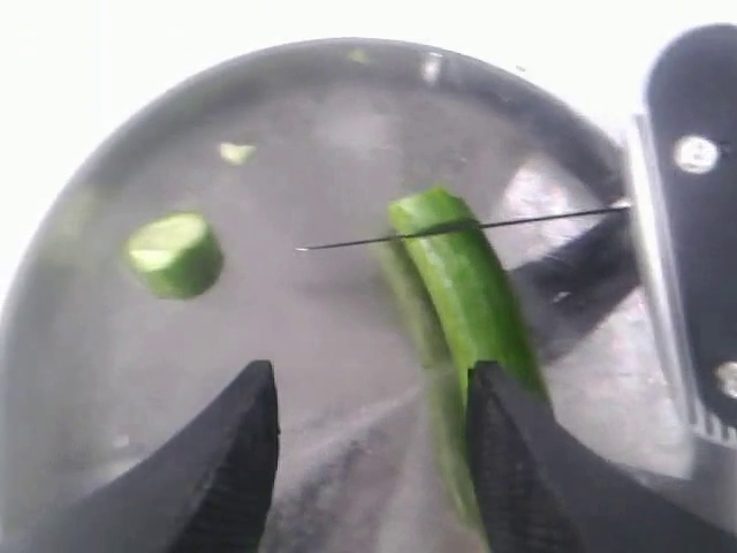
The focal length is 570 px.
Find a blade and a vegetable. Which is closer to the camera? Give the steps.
Blade: pixel (531, 219), depth ≈ 22.6 cm
Vegetable: pixel (175, 256), depth ≈ 18.0 cm
Compare the depths: 18.0 < 22.6
Closer to the camera: vegetable
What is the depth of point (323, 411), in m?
0.177
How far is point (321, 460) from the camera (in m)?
0.172
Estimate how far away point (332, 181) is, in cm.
20.8
